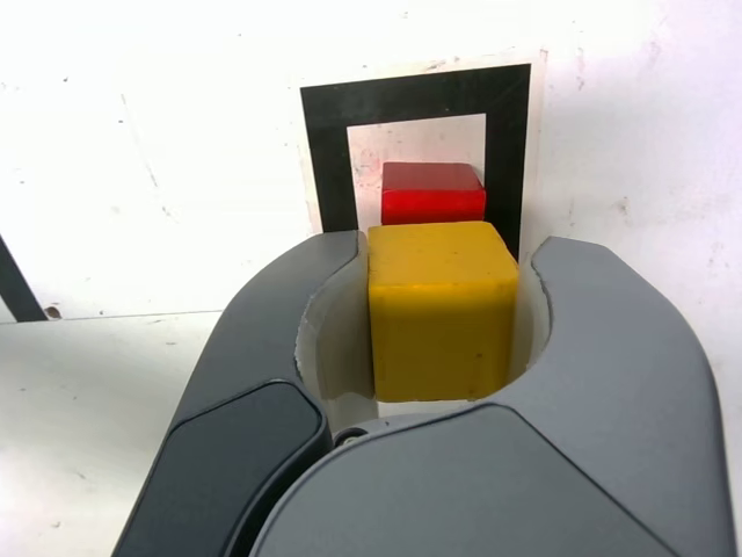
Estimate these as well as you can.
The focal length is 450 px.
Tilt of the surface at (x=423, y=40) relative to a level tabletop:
0 degrees
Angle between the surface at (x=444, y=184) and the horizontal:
89 degrees
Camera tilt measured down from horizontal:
60 degrees
